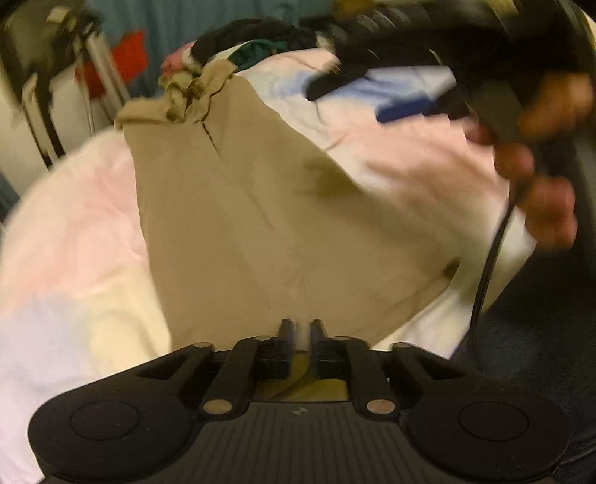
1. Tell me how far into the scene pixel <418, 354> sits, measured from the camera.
roughly 8.6 centimeters
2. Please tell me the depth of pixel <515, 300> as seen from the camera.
roughly 17.8 centimeters
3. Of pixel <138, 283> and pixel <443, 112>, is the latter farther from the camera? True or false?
false
